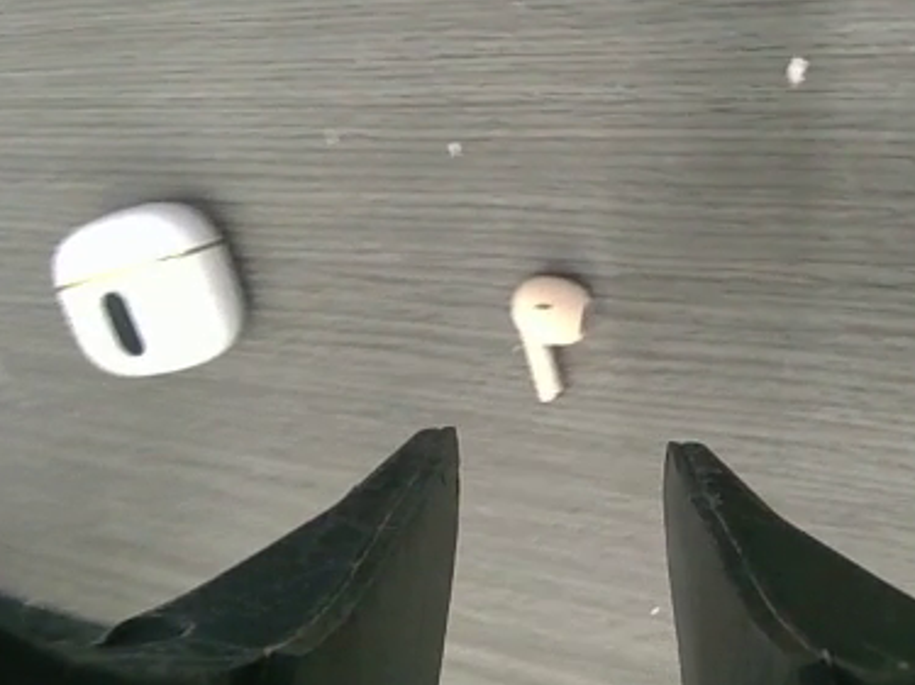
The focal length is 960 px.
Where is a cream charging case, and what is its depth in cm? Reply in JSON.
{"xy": [150, 296], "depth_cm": 24.5}
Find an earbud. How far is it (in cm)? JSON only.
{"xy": [552, 305], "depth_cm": 21.3}
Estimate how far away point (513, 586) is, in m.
0.26
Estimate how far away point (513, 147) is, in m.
0.22
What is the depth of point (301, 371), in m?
0.26
